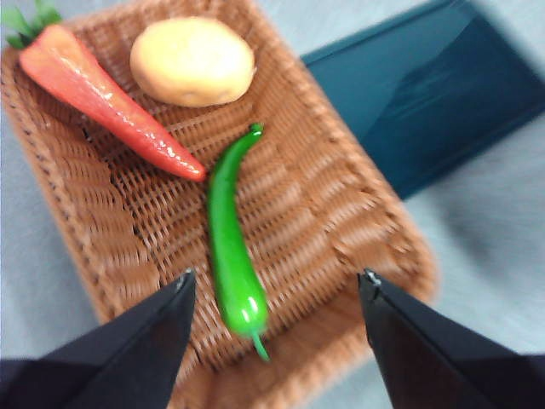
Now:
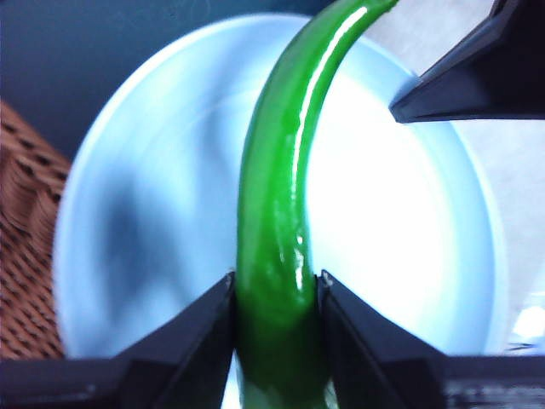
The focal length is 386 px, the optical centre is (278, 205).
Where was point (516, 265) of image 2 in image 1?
out of view
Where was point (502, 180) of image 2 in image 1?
out of view
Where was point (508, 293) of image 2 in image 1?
out of view
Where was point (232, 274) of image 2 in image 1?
on the gripper
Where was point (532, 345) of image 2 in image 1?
out of view
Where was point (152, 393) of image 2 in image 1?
on the gripper
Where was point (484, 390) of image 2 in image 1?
on the gripper
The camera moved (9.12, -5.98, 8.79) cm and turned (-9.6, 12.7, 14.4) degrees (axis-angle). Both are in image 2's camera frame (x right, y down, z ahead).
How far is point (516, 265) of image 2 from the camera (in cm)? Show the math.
In image 1: out of view, so can't triangulate
Depth ≈ 31.4 cm
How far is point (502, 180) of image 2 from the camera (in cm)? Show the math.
In image 1: out of view, so can't triangulate
Depth ≈ 33.3 cm
